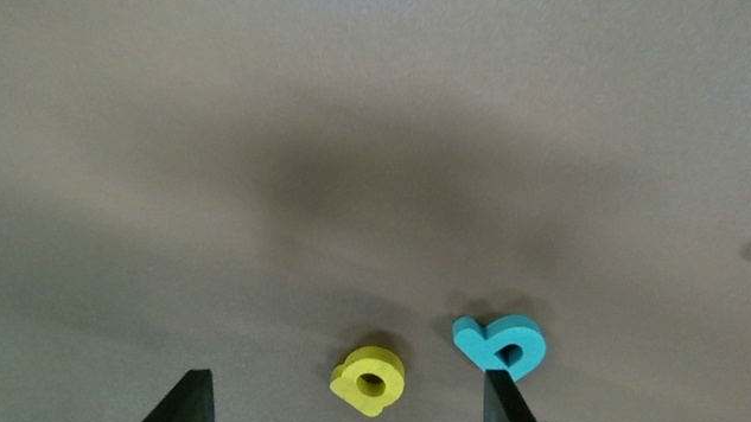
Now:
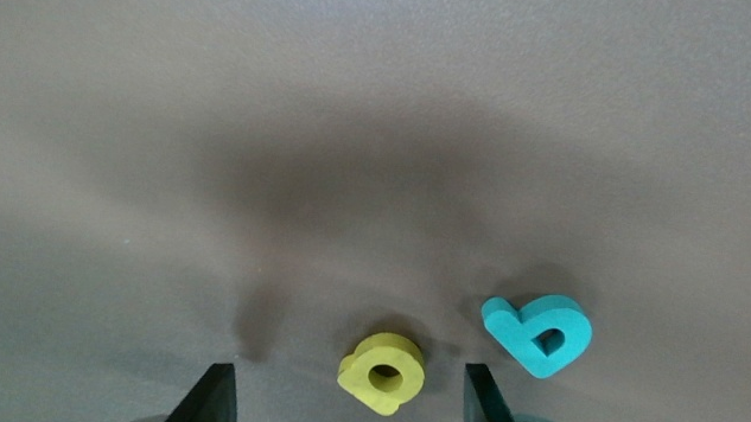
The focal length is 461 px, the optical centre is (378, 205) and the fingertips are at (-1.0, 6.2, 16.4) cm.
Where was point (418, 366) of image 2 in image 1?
[398, 375]
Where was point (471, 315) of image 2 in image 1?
[444, 332]
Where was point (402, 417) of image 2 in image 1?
[386, 418]
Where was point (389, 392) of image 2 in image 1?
[374, 397]
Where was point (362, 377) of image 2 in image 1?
[350, 384]
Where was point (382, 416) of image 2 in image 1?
[369, 417]
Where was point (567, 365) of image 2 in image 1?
[524, 376]
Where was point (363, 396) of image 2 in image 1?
[352, 400]
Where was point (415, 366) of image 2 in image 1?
[396, 375]
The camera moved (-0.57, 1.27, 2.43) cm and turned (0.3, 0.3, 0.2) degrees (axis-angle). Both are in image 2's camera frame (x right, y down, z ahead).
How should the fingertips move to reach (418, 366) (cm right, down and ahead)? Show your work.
In image 1: (398, 375)
Lens distortion: small
Without the rotation = (398, 375) rotated by (-0.3, -0.3, -0.2) degrees = (396, 378)
Shift in x = 396 − 418 = -22 px
Pixels from centre = 396 − 378 = 18 px
Depth = (focal length × move right − pixels from centre × move ahead) / shift = (461 × (-0.57) − 18 × 2.43) / (-22) = (-262.77 − 43.74) / (-22) = -306.51 / (-22) = 13.9 cm
Right of the camera = (x − centre x) × depth / focal length = (418 − 378) × 13.9 / 461 = 1.2 cm
Down from the camera = (y − centre y) × depth / focal length = (366 − 205) × 13.9 / 461 = 4.9 cm
From the fingertips = (right, down, depth) − fingertips = (1.2, 4.9, 13.9) − (-1.0, 6.2, 16.4) = (2.2, -1.3, -2.5) cm
Between the fingers? maybe
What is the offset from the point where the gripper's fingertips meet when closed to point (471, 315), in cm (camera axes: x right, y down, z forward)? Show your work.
In image 1: (444, 332)
Lens distortion: small
Without the rotation = (444, 332) rotated by (-0.3, -0.3, -0.2) degrees = (442, 334)
Shift in x = 442 − 471 = -29 px
Pixels from centre = 442 − 378 = 64 px
Depth = (focal length × move right − pixels from centre × move ahead) / shift = (461 × (-0.57) − 64 × 2.43) / (-29) = (-262.77 − 155.52) / (-29) = -418.29 / (-29) = 14.4 cm
Right of the camera = (x − centre x) × depth / focal length = (471 − 378) × 14.4 / 461 = 2.9 cm
Down from the camera = (y − centre y) × depth / focal length = (315 − 205) × 14.4 / 461 = 3.4 cm
From the fingertips = (right, down, depth) − fingertips = (2.9, 3.4, 14.4) − (-1.0, 6.2, 16.4) = (3.9, -2.8, -2.0) cm
Between the fingers? no
